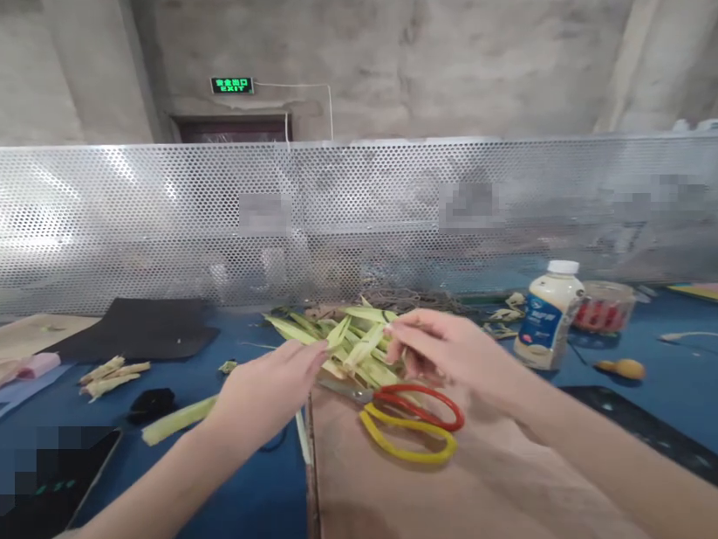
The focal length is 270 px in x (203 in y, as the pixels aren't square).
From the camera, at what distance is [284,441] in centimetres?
29.7

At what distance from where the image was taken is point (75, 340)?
1.490 feet

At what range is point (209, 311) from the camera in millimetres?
602

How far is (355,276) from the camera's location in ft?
2.40

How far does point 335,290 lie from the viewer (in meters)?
0.72

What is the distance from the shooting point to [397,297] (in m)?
0.65

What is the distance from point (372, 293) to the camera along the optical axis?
2.179 ft

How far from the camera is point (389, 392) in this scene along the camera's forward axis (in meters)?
0.38

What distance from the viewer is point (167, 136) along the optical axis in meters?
1.95
